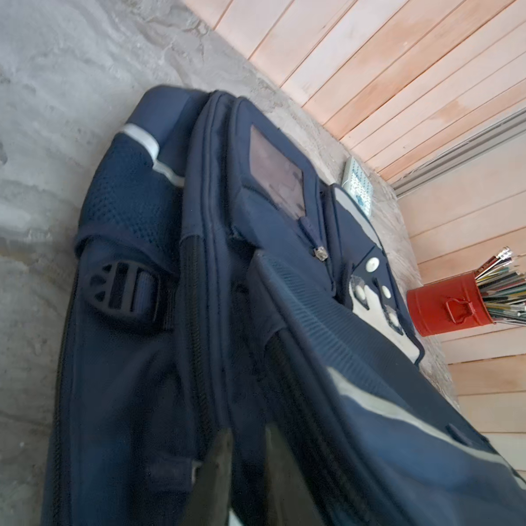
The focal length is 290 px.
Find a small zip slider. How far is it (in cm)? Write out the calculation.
Location: (321, 254)
Edges: (302, 217), (324, 261)
Apparent size = sqrt((324 - 302)**2 + (261 - 217)**2) = 49 px
True size ~ 3.9 cm
Distance = focal length * true size / apparent size = 290 * 3.9 / 49 = 23.1 cm
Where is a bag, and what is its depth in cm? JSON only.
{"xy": [228, 353], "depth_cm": 13.1}
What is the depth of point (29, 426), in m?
0.149
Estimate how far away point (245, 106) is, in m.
0.263
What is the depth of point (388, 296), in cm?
31.2
